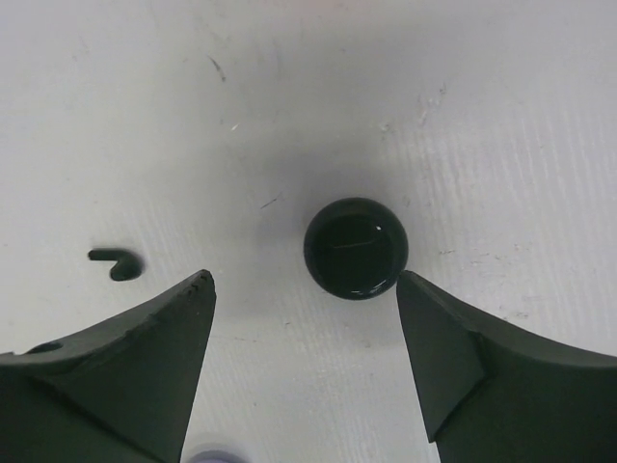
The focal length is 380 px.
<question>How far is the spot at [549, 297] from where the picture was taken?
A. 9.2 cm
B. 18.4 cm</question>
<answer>B</answer>
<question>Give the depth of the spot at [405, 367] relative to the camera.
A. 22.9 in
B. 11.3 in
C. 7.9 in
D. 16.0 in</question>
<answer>C</answer>
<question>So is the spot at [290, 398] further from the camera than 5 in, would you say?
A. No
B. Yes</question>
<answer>B</answer>
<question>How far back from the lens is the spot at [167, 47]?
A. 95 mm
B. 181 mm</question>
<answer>B</answer>
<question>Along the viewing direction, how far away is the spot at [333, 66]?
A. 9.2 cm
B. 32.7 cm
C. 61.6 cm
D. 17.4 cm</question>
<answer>D</answer>
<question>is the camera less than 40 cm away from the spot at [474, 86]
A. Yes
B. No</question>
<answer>A</answer>
